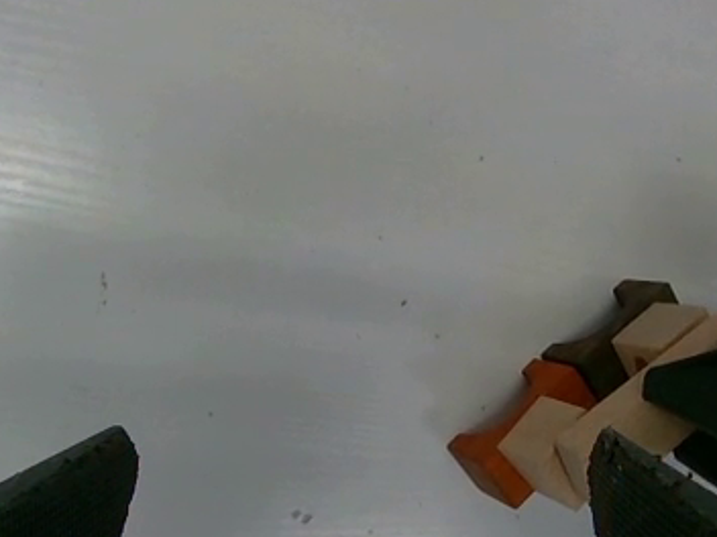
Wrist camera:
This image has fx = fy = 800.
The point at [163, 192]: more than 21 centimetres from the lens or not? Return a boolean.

True

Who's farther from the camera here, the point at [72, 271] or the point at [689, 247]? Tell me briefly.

The point at [689, 247] is more distant.

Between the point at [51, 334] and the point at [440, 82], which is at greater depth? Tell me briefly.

The point at [440, 82] is deeper.

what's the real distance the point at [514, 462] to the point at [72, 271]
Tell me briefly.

It comes to 18.3 centimetres.

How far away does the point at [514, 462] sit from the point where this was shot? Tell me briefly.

Close to 31.7 centimetres.

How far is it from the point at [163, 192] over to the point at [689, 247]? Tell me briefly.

Roughly 25.6 centimetres in a straight line.

